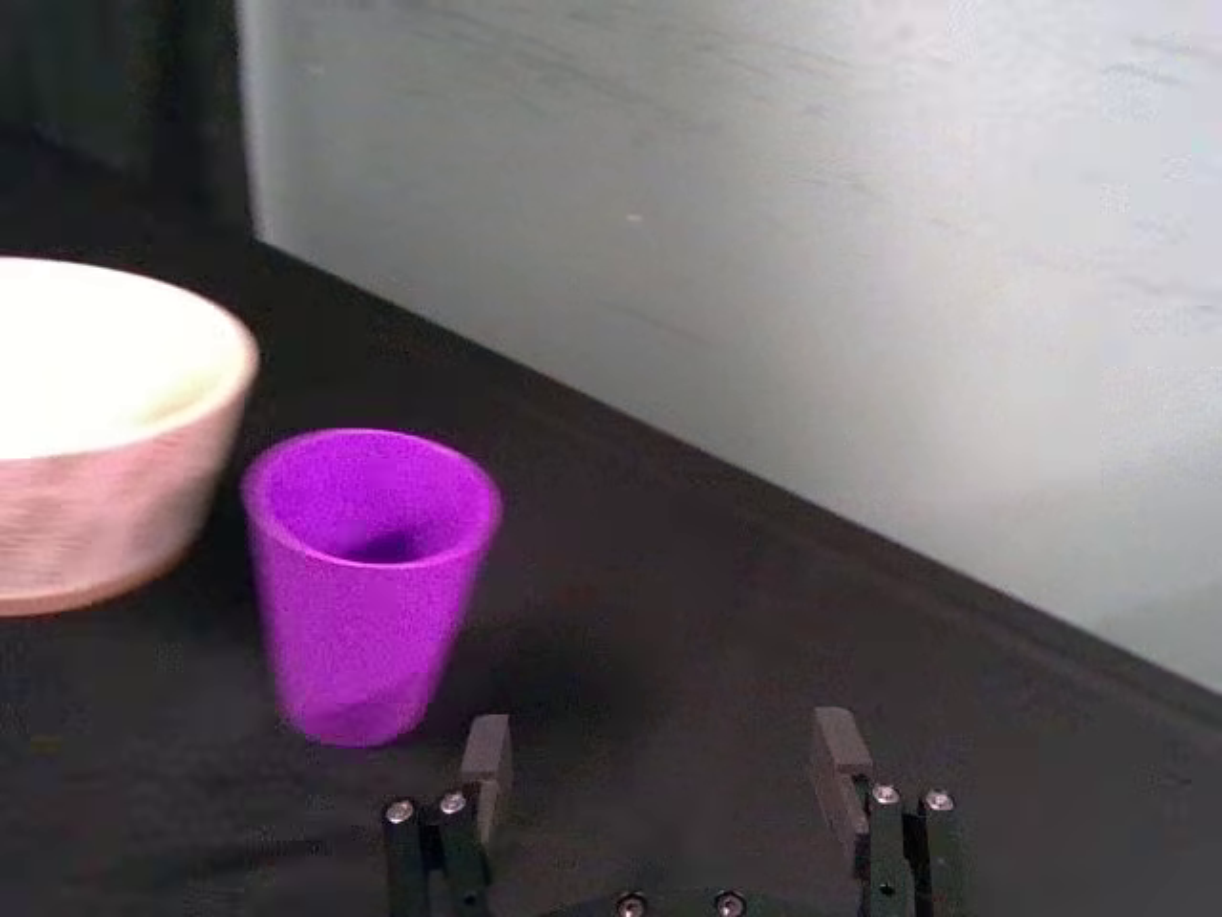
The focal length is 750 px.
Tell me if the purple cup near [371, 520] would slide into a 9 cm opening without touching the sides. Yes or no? Yes.
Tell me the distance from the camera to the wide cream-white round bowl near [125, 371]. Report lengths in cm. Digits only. 29.6
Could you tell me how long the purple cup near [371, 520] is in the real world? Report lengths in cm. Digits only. 10.1
